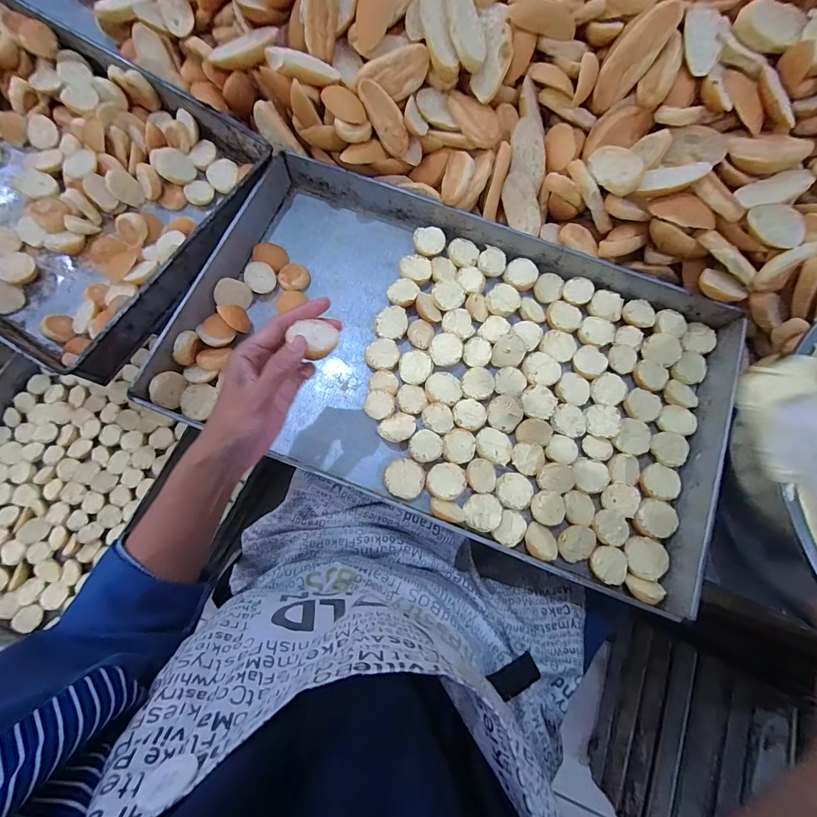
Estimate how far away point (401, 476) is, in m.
0.42
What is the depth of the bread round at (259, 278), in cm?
47.6
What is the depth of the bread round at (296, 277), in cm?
49.1
